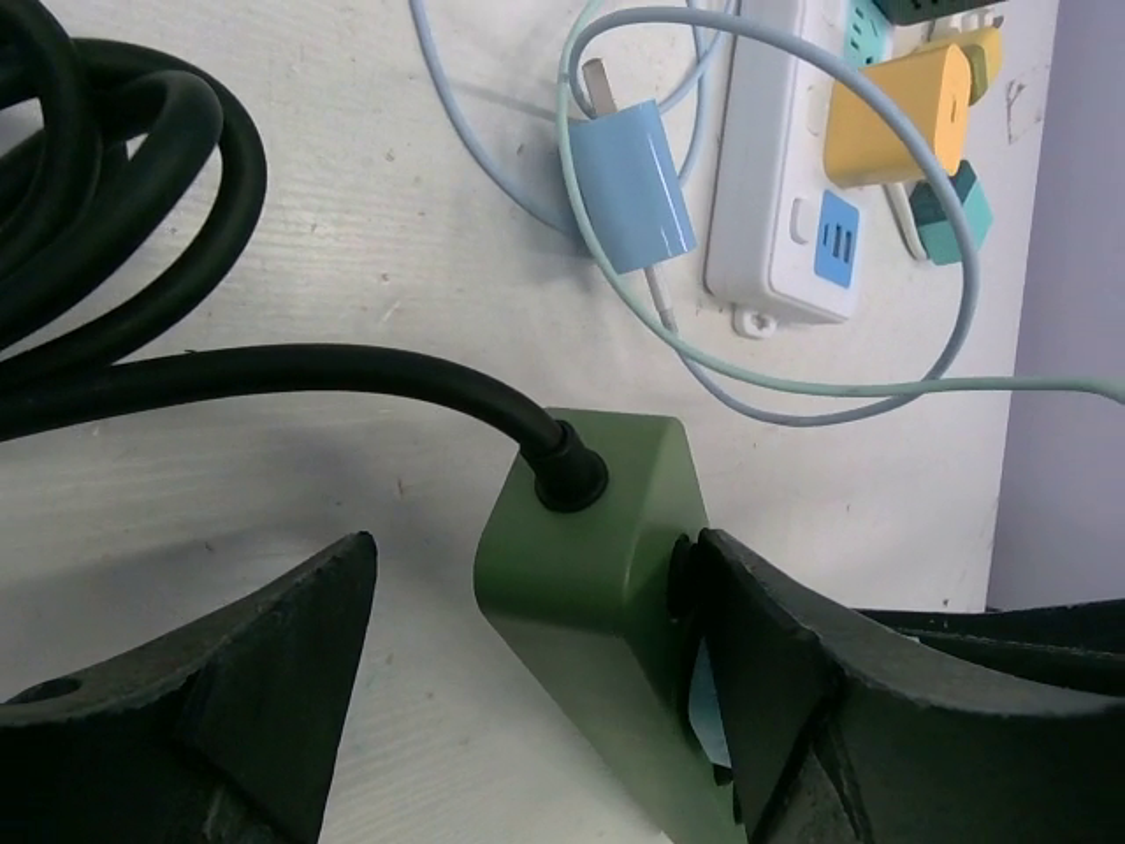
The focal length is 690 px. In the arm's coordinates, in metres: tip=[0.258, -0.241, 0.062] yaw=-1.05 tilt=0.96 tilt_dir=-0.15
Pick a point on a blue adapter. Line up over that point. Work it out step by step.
Blue adapter: at (628, 185)
Where the gripper would land: (536, 540)
Error right in the picture ≈ 0.049 m
Error up in the picture ≈ 0.084 m
Picture right, in the arm's axes = (cos(yaw), sin(yaw)) = (cos(-1.05), sin(-1.05)) = (0.498, -0.867)
Picture up, in the arm's axes = (-sin(yaw), cos(yaw)) = (0.867, 0.498)
Move = error right * picture right + error up * picture up = 0.049 * (0.498, -0.867) + 0.084 * (0.867, 0.498) = (0.097, -0.001) m
New position = tip + move = (0.258, -0.241) + (0.097, -0.001) = (0.355, -0.242) m
Distance to move = sqrt(0.097^2 + (-0.001)^2) = 0.097 m
Lined up before moving (within 0.02 m)? 0.097 >= 0.02, so no
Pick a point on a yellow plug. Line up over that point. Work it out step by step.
Yellow plug: at (869, 138)
Where the gripper would land: (536, 540)
Error right in the picture ≈ 0.168 m
Error up in the picture ≈ 0.116 m
Picture right, in the arm's axes = (cos(yaw), sin(yaw)) = (cos(-1.05), sin(-1.05)) = (0.498, -0.867)
Picture up, in the arm's axes = (-sin(yaw), cos(yaw)) = (0.867, 0.498)
Move = error right * picture right + error up * picture up = 0.168 * (0.498, -0.867) + 0.116 * (0.867, 0.498) = (0.184, -0.088) m
New position = tip + move = (0.258, -0.241) + (0.184, -0.088) = (0.442, -0.329) m
Distance to move = sqrt(0.184^2 + (-0.088)^2) = 0.204 m
Lined up before moving (within 0.02 m)? 0.204 >= 0.02, so no
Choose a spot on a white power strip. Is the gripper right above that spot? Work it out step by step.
White power strip: at (791, 211)
Where the gripper would land: (536, 540)
Error right in the picture ≈ 0.144 m
Error up in the picture ≈ 0.088 m
Picture right, in the arm's axes = (cos(yaw), sin(yaw)) = (cos(-1.05), sin(-1.05)) = (0.498, -0.867)
Picture up, in the arm's axes = (-sin(yaw), cos(yaw)) = (0.867, 0.498)
Move = error right * picture right + error up * picture up = 0.144 * (0.498, -0.867) + 0.088 * (0.867, 0.498) = (0.148, -0.081) m
New position = tip + move = (0.258, -0.241) + (0.148, -0.081) = (0.406, -0.322) m
Distance to move = sqrt(0.148^2 + (-0.081)^2) = 0.169 m
Lined up (within 0.02 m)? 0.169 >= 0.02, so no
